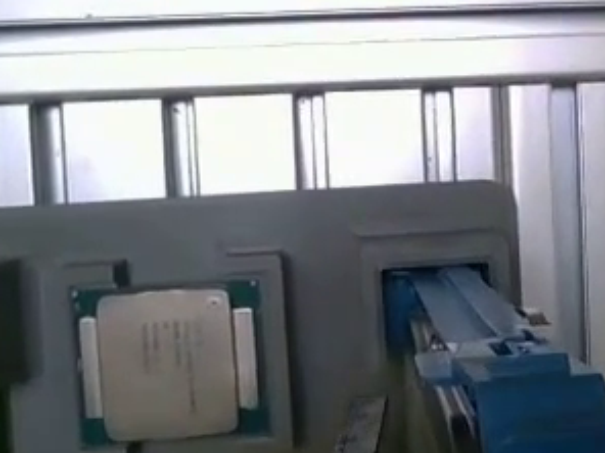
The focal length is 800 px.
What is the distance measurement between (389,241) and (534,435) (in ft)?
0.436

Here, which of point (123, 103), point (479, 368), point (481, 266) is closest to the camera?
point (479, 368)

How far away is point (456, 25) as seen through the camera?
0.795 feet

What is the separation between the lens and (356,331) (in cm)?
24.4

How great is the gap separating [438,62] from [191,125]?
0.079 m

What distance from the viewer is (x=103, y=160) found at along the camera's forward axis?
255 mm

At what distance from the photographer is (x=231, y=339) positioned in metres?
0.234

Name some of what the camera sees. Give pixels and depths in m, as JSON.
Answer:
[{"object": "disk", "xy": [538, 409], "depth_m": 0.111}]

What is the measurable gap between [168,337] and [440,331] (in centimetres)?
10.2

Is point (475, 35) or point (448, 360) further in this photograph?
point (475, 35)

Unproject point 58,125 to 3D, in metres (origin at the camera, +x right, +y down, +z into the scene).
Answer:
(-0.073, -0.031, 0.257)

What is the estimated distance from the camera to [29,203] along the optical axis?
0.256 m

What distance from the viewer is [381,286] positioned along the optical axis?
0.763ft

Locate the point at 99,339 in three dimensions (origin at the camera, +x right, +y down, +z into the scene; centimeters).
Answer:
(-5.6, 3.1, 23.8)

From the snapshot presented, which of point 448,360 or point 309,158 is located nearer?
point 448,360

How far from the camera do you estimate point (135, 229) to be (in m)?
0.248

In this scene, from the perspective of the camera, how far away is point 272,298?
236 millimetres
